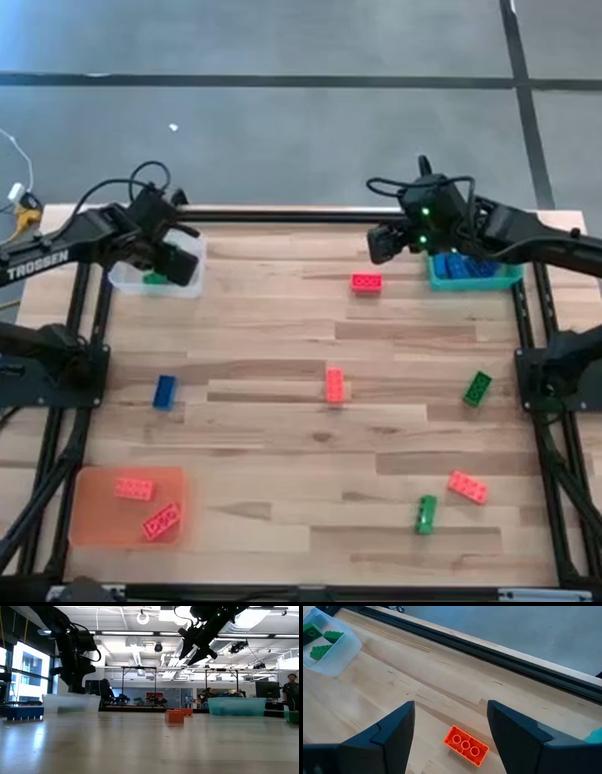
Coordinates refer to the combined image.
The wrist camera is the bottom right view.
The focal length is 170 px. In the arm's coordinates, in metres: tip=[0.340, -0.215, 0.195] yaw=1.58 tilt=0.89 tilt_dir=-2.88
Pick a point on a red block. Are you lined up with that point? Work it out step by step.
Red block: pixel (466, 743)
Where the gripper would land, going straight down: (479, 744)
Error right in the picture ≈ -0.020 m
Error up in the picture ≈ 0.003 m
Picture right, in the arm's axes = (cos(yaw), sin(yaw)) = (cos(1.58), sin(1.58)) = (-0.009, 1.000)
Picture up, in the arm's axes = (-sin(yaw), cos(yaw)) = (-1.000, -0.009)
Move = error right × picture right + error up × picture up = -0.020 × (-0.009, 1.000) + 0.003 × (-1.000, -0.009) = (-0.003, -0.020) m
Target = tip + move = (0.340, -0.215) + (-0.003, -0.020) = (0.337, -0.235) m
Distance to move = √((-0.003)² + (-0.020)²) = 0.02022 m
Lined up (within 0.02 m)? 0.02022 ≥ 0.02, so no
